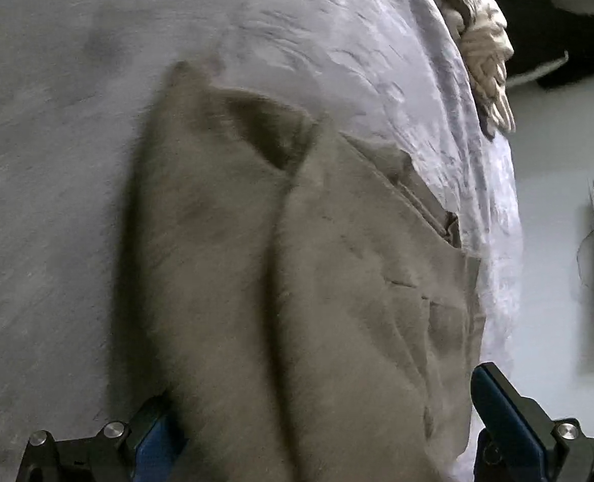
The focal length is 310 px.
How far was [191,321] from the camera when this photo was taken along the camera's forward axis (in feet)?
0.328

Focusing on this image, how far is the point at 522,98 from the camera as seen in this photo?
4.347ft

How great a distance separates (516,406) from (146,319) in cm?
12.1

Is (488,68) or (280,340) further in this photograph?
(488,68)

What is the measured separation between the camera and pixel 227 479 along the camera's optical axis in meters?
0.080

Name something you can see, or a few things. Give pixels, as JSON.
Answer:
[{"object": "bed", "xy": [34, 180]}]

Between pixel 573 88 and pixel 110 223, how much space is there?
6.837ft

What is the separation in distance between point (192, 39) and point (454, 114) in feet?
1.109

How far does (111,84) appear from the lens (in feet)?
0.307

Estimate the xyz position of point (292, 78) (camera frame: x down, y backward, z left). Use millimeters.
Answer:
(-102, -178, 5)

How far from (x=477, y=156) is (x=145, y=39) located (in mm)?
426

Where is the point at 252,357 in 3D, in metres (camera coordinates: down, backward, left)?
(0.041, -0.105, 0.017)

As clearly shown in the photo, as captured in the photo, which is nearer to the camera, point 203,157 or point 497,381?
point 497,381

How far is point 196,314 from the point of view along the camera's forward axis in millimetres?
102

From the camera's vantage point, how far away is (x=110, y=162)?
9.7 centimetres

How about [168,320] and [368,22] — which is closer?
[168,320]

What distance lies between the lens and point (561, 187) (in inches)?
42.12

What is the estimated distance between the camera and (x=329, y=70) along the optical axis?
20.2 cm
